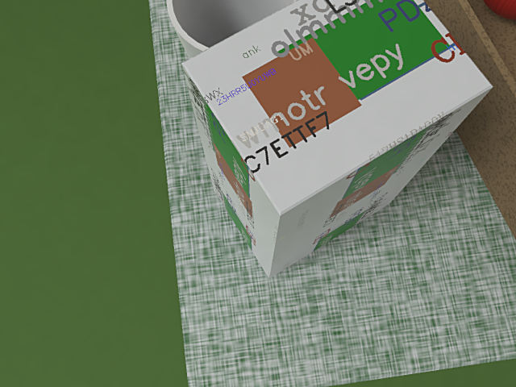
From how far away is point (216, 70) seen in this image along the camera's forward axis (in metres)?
0.202

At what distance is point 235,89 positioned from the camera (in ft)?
0.656

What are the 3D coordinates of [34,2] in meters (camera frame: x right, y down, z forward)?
(-0.583, -0.499, 1.467)

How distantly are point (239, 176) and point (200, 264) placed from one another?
0.449ft

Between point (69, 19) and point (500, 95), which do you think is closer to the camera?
point (500, 95)

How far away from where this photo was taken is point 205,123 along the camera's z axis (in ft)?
0.763

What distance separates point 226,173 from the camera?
0.259 meters

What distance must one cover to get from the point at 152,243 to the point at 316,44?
3.715 ft

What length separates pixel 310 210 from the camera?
21.2 cm

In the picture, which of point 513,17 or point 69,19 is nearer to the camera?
point 513,17

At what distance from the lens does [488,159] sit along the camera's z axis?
13.71 inches

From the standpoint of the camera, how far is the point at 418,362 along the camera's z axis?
1.093ft

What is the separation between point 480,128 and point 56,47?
4.291 feet

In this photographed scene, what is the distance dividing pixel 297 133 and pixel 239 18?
0.189m

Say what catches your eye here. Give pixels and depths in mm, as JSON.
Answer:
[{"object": "box", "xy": [326, 116], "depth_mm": 197}]

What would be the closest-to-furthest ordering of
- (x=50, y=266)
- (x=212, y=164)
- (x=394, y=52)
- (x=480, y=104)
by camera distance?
(x=394, y=52), (x=212, y=164), (x=480, y=104), (x=50, y=266)

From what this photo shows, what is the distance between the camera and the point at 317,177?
19.1cm

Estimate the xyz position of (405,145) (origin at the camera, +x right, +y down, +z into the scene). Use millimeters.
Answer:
(54, -18, 206)
